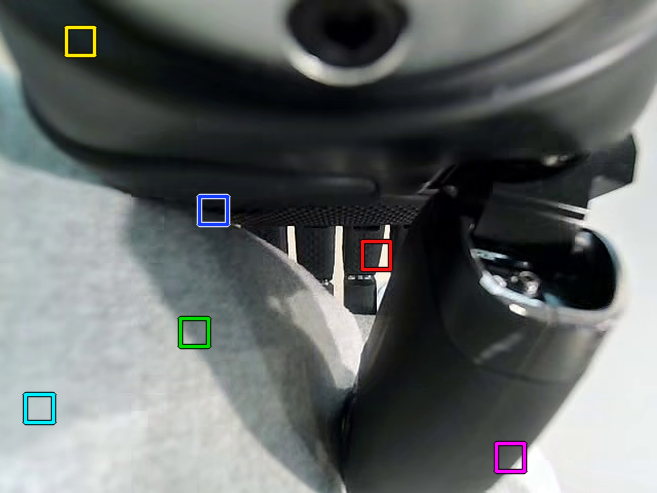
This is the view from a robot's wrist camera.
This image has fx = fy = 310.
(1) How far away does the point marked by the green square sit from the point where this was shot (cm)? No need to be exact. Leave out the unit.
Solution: 5
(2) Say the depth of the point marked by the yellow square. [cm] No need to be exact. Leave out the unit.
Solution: 4
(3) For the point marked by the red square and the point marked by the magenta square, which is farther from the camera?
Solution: point marked by the red square
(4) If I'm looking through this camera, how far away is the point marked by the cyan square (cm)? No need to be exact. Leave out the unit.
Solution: 4
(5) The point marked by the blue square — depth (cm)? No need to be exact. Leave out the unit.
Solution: 7
